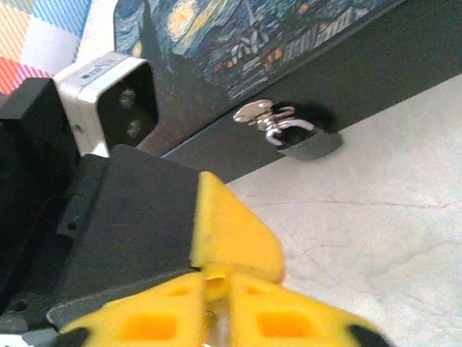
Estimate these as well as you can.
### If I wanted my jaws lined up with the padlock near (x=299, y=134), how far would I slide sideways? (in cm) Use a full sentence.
To be in line with the padlock near (x=299, y=134), the fingertips should slide 5.0 centimeters to the right.

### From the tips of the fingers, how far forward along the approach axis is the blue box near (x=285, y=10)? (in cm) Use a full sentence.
In the pointing direction, the distance still to close between the jaws and the blue box near (x=285, y=10) is 11.5 centimeters.

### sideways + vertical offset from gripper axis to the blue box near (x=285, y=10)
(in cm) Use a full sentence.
It's 3.4 centimeters to the right and 6.4 centimeters up in the gripper's frame.

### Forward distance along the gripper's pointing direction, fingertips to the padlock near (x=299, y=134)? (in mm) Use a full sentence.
The approach depth from the fingertips to the padlock near (x=299, y=134) is about 123 millimeters.

